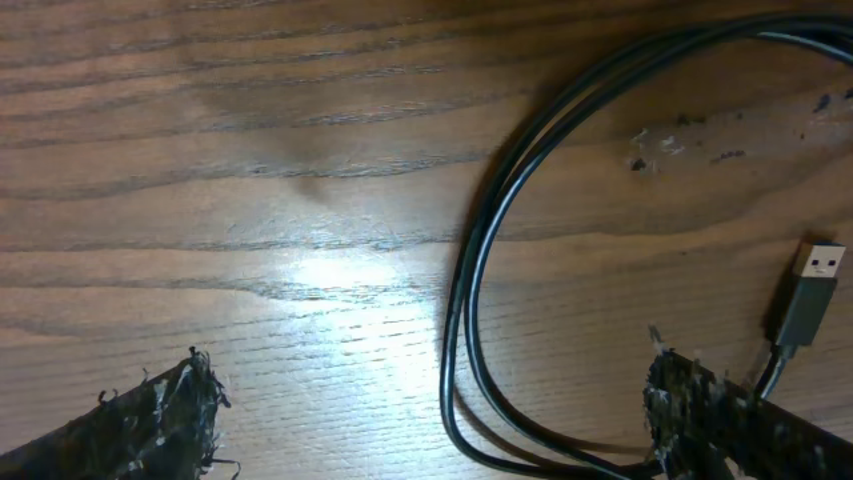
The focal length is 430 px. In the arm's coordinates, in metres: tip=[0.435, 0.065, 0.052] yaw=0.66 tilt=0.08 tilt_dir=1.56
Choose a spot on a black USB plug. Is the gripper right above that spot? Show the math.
Black USB plug: at (801, 306)
Going straight down, the gripper lands at: (414, 277)
Gap right in the image ≈ 0.137 m
Gap up in the image ≈ -0.010 m
Image right, in the arm's axes = (cos(yaw), sin(yaw)) = (cos(0.66), sin(0.66)) = (0.790, 0.613)
Image up, in the arm's axes = (-sin(yaw), cos(yaw)) = (-0.613, 0.790)
Move = gap right * image right + gap up * image up = 0.137 * (0.790, 0.613) + (-0.010) * (-0.613, 0.790) = (0.114, 0.076) m
New position = tip + move = (0.435, 0.065) + (0.114, 0.076) = (0.549, 0.141) m
Length of the move = sqrt(0.114^2 + 0.076^2) = 0.137 m
Lined up (within 0.02 m)? 0.137 >= 0.02, so no
